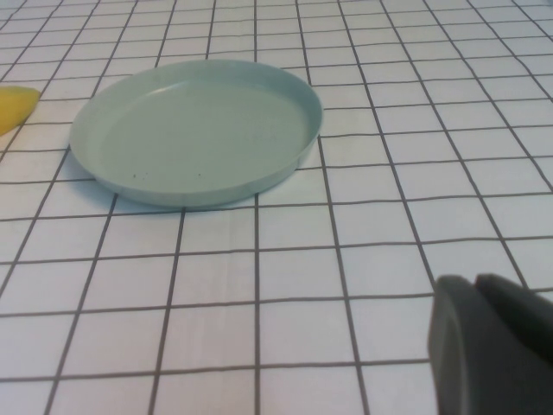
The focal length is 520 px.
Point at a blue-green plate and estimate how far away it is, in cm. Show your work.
Position in the image: (195, 126)
Edges: (70, 146), (321, 123)
Apparent size = sqrt((321 - 70)^2 + (146 - 123)^2) = 252 px
Real size: about 19.0 cm
Distance = focal length * real size / apparent size = 520 * 19.0 / 252 = 39.2 cm
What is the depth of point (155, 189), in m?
0.372
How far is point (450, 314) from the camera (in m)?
0.095
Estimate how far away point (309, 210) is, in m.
0.357
